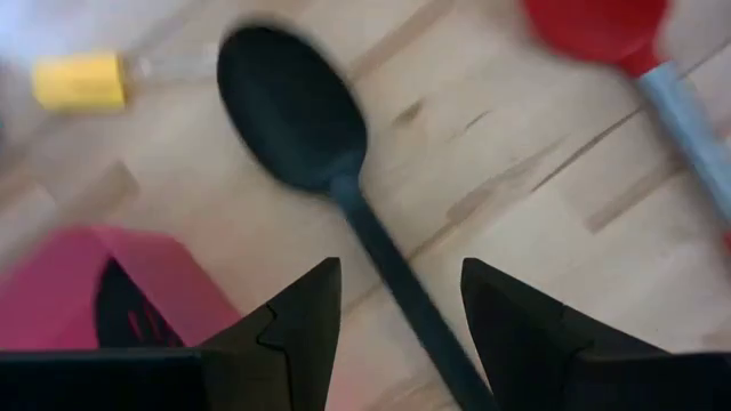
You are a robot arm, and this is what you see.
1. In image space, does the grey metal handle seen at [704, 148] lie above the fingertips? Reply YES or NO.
YES
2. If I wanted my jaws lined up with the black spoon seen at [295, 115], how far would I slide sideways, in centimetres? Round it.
Left by 5 cm
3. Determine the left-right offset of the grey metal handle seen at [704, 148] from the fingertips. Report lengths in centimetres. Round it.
Right by 18 cm
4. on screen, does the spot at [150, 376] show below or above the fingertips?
Below
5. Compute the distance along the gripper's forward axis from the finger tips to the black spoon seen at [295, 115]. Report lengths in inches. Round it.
Around 4 in
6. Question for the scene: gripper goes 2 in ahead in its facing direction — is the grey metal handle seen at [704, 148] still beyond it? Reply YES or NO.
YES
